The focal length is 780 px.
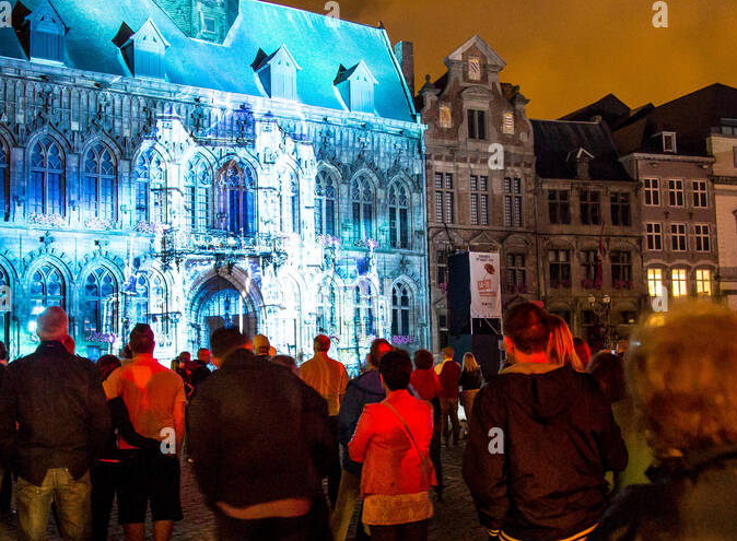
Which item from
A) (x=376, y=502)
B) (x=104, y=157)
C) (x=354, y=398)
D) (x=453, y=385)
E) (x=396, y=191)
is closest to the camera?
(x=376, y=502)

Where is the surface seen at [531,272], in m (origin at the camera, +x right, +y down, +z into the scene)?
(7.29, 0.16, 35.42)

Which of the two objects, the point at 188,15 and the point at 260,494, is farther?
the point at 188,15

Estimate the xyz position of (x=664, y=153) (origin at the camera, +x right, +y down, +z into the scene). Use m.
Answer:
(14.08, -5.48, 38.65)

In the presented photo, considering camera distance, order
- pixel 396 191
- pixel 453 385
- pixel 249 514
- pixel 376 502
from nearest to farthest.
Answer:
pixel 249 514, pixel 376 502, pixel 453 385, pixel 396 191

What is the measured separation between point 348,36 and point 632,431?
115 ft

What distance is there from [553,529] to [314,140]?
97.4 feet

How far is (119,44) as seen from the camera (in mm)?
29510

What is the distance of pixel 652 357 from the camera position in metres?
2.03

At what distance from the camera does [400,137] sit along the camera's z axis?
34.3m

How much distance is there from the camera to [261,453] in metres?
3.98

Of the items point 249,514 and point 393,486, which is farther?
point 393,486

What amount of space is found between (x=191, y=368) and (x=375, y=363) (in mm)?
4972

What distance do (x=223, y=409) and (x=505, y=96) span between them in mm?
34551

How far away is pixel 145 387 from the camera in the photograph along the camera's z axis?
271 inches

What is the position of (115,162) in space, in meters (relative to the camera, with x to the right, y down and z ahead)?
(-8.97, -3.79, 27.66)

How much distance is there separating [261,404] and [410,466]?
129 centimetres

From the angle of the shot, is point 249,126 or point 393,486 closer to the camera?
point 393,486

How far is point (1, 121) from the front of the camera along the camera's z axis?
84.4 ft

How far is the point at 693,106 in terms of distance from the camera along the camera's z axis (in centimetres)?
4353

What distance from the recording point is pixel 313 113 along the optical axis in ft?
106

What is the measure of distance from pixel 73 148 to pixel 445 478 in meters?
20.5

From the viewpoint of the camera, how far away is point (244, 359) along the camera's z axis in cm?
421
